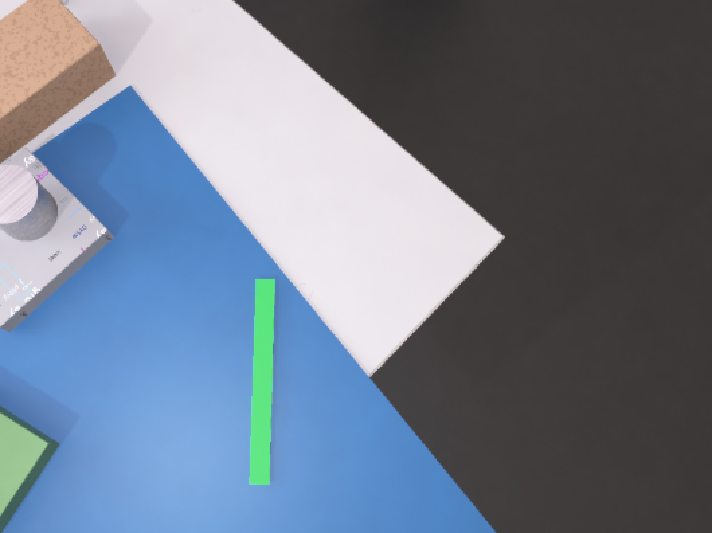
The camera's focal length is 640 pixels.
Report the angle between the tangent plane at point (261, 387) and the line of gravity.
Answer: 90°.
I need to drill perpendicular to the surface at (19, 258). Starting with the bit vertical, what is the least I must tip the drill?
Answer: 0°.
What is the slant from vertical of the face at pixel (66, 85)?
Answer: 0°.
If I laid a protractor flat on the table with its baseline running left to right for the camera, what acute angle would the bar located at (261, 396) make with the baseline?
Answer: 90°.
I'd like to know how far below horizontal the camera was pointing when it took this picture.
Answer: 73°.
